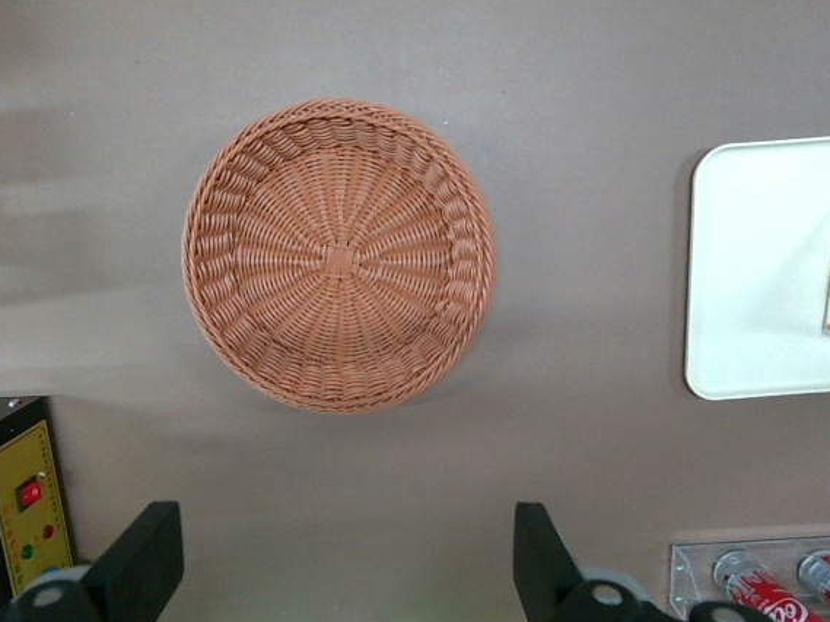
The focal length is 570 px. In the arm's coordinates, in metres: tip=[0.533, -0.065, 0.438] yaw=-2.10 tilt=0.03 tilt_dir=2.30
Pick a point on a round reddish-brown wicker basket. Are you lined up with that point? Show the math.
Round reddish-brown wicker basket: at (340, 257)
Where the gripper would land: (383, 302)
Gap right in the image ≈ -0.043 m
Gap up in the image ≈ 0.046 m
Image right, in the arm's axes = (cos(yaw), sin(yaw)) = (cos(-2.10), sin(-2.10)) = (-0.505, -0.863)
Image up, in the arm's axes = (-sin(yaw), cos(yaw)) = (0.863, -0.505)
Move = gap right × image right + gap up × image up = -0.043 × (-0.505, -0.863) + 0.046 × (0.863, -0.505) = (0.061, 0.014) m
New position = tip + move = (0.533, -0.065) + (0.061, 0.014) = (0.594, -0.051) m
Distance to move = √(0.061² + 0.014²) = 0.063 m
Lined up (within 0.02 m)? 0.063 ≥ 0.02, so no
